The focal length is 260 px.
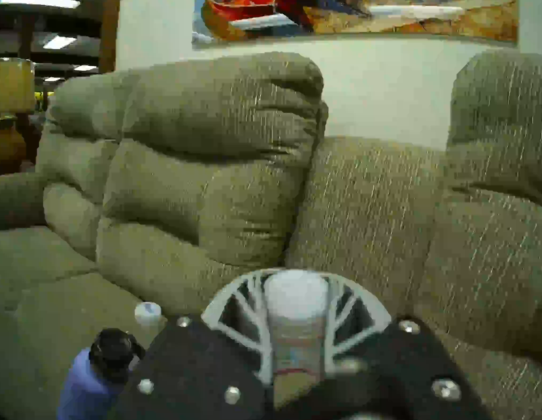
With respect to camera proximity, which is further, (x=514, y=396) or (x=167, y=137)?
(x=167, y=137)

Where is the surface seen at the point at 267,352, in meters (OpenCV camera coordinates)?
(-0.001, 0.040, 0.072)

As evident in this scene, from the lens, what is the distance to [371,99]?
751mm

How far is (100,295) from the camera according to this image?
2.153 ft

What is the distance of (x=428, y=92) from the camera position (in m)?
0.660

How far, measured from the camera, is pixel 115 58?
1423 millimetres

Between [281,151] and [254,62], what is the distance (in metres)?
0.204

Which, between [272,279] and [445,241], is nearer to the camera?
[272,279]

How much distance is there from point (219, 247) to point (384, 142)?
0.442 metres

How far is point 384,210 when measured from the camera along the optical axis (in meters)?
0.499

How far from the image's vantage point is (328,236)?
544 mm

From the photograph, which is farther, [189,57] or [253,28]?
[189,57]

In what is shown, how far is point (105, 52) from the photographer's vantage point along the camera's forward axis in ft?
4.605

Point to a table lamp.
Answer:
(2,97)

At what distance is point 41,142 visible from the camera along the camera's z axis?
107.6cm

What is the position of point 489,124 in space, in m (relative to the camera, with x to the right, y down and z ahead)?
(0.333, -0.131, 0.332)

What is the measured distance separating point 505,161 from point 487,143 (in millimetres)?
44

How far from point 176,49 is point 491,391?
152.3 cm
